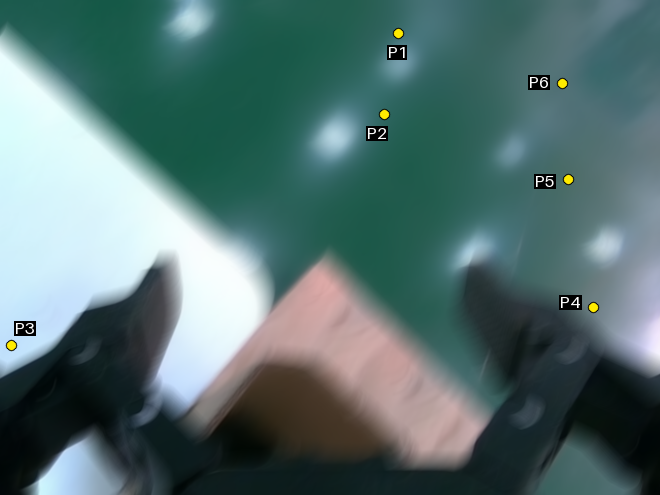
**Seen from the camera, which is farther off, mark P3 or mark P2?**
mark P2

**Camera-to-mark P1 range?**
0.837 m

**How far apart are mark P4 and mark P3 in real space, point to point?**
0.828 m

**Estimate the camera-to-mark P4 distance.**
0.777 m

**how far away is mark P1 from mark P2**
0.200 m

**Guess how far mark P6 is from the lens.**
1.000 m

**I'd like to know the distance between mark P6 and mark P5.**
0.256 m

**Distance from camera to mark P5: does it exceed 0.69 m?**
yes

